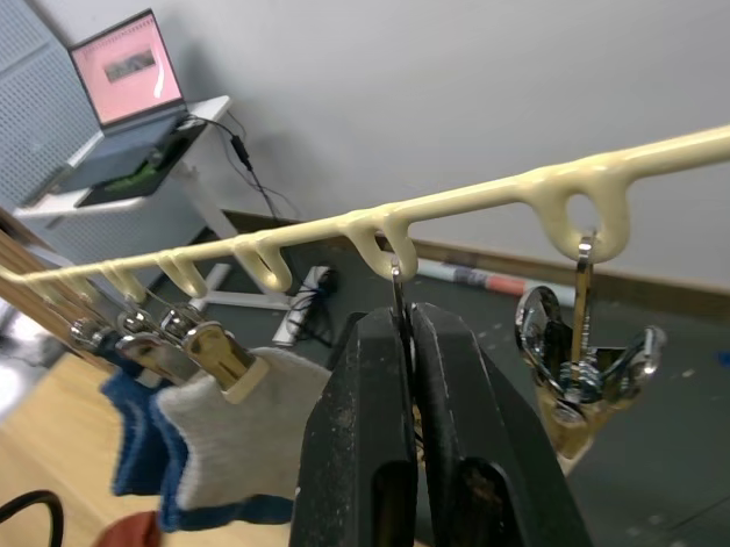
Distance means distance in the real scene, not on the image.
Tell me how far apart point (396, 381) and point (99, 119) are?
147.4 centimetres

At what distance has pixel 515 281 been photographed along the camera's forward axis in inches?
48.01

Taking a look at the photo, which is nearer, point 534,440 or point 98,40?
point 534,440

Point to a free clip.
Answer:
(573, 373)

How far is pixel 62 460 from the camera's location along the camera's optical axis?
0.448 metres

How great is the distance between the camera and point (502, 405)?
6.7 cm

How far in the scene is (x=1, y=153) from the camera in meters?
1.333

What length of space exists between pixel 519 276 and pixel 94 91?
1262 mm

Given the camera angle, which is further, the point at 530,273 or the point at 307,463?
the point at 530,273

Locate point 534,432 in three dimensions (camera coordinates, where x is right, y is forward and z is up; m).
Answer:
(0.024, 0.064, -0.023)

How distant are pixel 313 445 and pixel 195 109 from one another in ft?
3.983

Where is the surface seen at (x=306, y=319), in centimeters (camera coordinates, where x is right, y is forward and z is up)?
(-17.3, 134.9, -13.7)

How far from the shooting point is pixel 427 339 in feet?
0.270

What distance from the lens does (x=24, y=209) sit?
45.74 inches

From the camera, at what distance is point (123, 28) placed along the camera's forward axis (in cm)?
110.4

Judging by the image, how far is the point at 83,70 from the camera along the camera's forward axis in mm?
1218

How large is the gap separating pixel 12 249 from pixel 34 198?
3.141 ft
